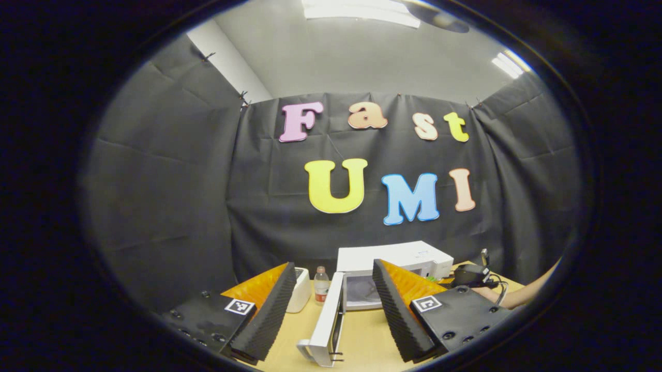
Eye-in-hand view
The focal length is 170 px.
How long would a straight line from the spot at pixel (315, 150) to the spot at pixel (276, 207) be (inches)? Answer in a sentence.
It's about 17.5 in.
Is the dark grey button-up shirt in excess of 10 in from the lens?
The camera can't see the dark grey button-up shirt from here.
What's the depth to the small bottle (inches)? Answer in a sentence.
That's 22.8 in.
